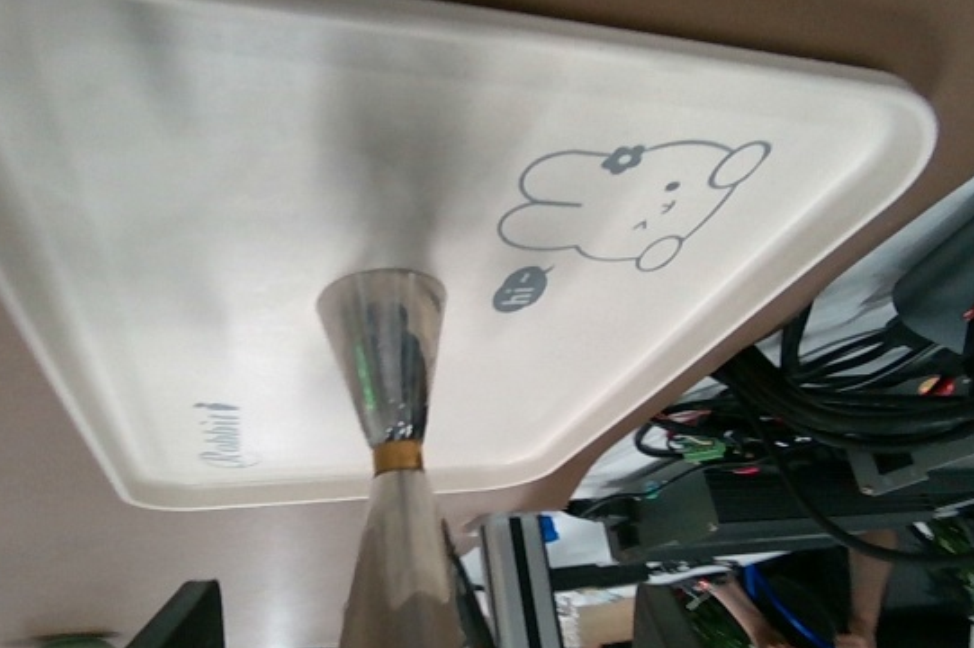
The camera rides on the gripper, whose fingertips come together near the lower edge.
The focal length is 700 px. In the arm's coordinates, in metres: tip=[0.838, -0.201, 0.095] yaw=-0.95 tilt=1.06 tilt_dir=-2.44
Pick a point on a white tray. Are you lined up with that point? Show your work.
White tray: at (164, 146)
Spot straight below the gripper: (428, 624)
Gap right in the picture ~ -0.038 m
Gap up in the picture ~ 0.062 m
Picture right, in the arm's axes = (cos(yaw), sin(yaw)) = (cos(-0.95), sin(-0.95)) = (0.582, -0.813)
Picture up, in the arm's axes = (-sin(yaw), cos(yaw)) = (0.813, 0.582)
Move = gap right * picture right + gap up * picture up = -0.038 * (0.582, -0.813) + 0.062 * (0.813, 0.582) = (0.028, 0.067) m
Target = tip + move = (0.838, -0.201) + (0.028, 0.067) = (0.866, -0.134) m
Length of the move = sqrt(0.028**2 + 0.067**2) = 0.073 m
Lined up (within 0.02 m)? 0.073 >= 0.02, so no
